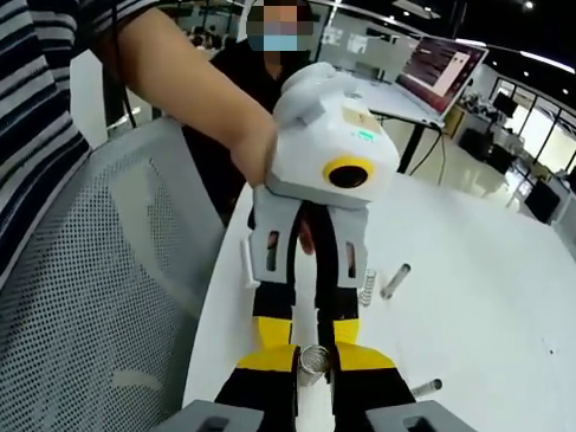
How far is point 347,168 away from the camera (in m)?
0.127

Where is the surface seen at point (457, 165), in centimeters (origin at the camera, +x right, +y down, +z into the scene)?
(249.1, -82.0, 307.3)

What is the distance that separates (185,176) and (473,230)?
22.44 inches

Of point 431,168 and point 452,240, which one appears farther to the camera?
point 431,168

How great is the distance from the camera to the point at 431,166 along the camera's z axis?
8.948 ft

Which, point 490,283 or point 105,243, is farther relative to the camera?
point 490,283

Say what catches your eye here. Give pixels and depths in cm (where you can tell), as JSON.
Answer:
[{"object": "grey mesh chair", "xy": [97, 310]}, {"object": "spring", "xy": [314, 362], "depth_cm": 11.1}]

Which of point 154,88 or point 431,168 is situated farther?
point 431,168

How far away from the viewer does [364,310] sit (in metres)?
0.270

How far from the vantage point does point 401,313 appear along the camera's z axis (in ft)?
0.888

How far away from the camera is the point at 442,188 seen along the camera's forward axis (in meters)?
0.572

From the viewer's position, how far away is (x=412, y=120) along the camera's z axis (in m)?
0.501

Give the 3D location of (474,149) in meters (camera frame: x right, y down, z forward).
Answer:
(3.557, -1.384, 3.741)

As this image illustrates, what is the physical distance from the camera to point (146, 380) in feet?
0.548

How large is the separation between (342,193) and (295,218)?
3.5 cm

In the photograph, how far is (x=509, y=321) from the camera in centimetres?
26.7

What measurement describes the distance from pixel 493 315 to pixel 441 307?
11.9cm

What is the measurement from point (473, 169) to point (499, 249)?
3.777m
